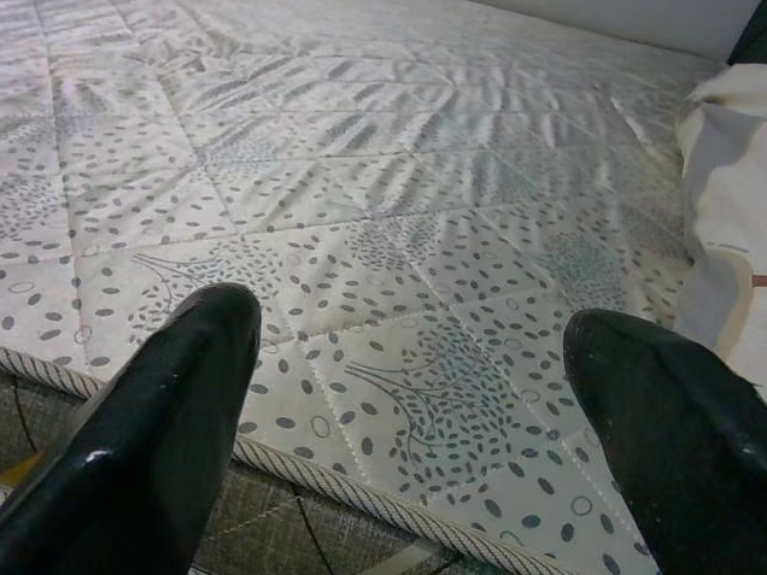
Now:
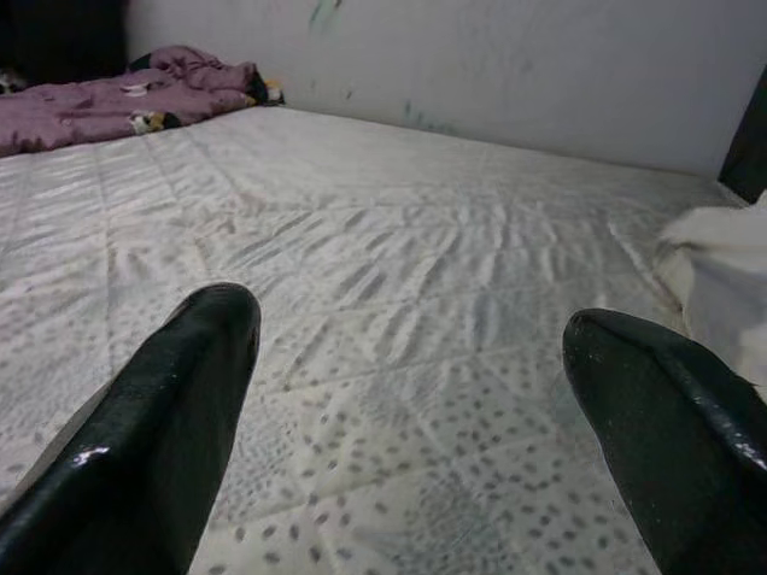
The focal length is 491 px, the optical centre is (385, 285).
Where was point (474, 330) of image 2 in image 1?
[473, 185]
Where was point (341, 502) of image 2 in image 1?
[334, 340]
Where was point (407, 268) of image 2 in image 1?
[399, 121]
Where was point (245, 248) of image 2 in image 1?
[217, 88]
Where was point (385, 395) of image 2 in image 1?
[378, 242]
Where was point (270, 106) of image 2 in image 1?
out of view
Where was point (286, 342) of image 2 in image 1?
[267, 185]
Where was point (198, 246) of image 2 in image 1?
[161, 82]
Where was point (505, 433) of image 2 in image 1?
[506, 284]
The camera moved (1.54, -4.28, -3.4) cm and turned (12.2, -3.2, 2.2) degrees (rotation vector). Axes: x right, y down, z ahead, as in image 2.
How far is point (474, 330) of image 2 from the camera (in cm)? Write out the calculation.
In image 1: (473, 185)
Lens distortion: small
Without the rotation = (473, 185) rotated by (-12.2, 3.2, -2.2) degrees = (498, 287)
Shift in y = 287 - 330 = -43 px
Pixels from centre = 287 - 285 = 2 px
Depth = (focal length * move down - pixels from centre * move ahead) / shift = (491 * (-4.28) - 2 * (-3.4)) / (-43) = (-2101.48 - (-6.8)) / (-43) = -2094.68 / (-43) = 48.7 cm
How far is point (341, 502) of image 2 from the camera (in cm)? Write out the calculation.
In image 1: (334, 340)
Lens distortion: small
Without the rotation = (334, 340) rotated by (-12.2, 3.2, -2.2) degrees = (364, 451)
Shift in y = 451 - 502 = -51 px
Pixels from centre = 451 - 285 = 166 px
Depth = (focal length * move down - pixels from centre * move ahead) / shift = (491 * (-4.28) - 166 * (-3.4)) / (-51) = (-2101.48 - (-564.4)) / (-51) = -1537.08 / (-51) = 30.1 cm
